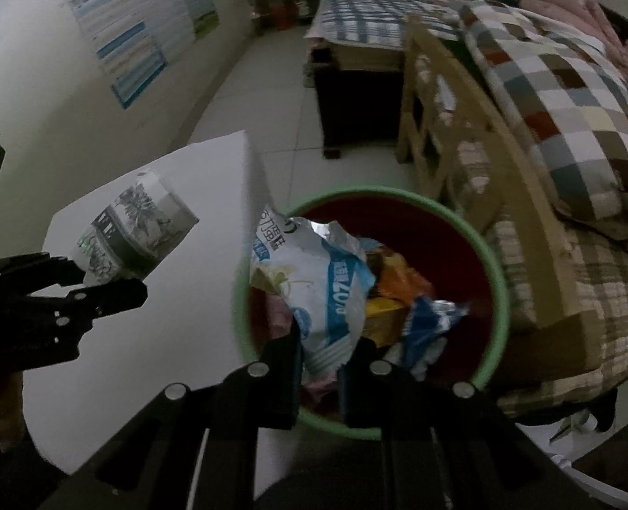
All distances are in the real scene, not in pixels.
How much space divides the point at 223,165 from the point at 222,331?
239 millimetres

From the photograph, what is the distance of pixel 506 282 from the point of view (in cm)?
25.4

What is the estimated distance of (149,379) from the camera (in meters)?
0.238

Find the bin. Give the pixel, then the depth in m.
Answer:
(499, 281), 0.197 m

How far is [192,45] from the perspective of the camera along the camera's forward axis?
41.94 inches

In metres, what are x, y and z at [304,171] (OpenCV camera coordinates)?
(-0.034, -0.298, 0.944)

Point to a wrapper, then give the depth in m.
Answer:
(321, 290), 0.098 m

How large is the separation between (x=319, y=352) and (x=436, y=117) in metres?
0.527

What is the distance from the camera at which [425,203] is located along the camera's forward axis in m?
0.257

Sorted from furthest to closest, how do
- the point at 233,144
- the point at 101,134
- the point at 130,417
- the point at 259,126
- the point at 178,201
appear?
the point at 259,126, the point at 101,134, the point at 233,144, the point at 130,417, the point at 178,201

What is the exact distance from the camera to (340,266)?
10.4cm

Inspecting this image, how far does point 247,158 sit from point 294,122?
854 mm

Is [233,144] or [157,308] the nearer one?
[157,308]

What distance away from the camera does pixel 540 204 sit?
180 mm

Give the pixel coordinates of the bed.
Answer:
[585, 127]

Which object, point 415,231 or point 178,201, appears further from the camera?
point 415,231

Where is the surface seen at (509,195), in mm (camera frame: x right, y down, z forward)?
(204, -61, 225)

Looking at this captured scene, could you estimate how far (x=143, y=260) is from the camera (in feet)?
0.436

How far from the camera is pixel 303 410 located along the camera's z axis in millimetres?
190

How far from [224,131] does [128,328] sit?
113.9cm
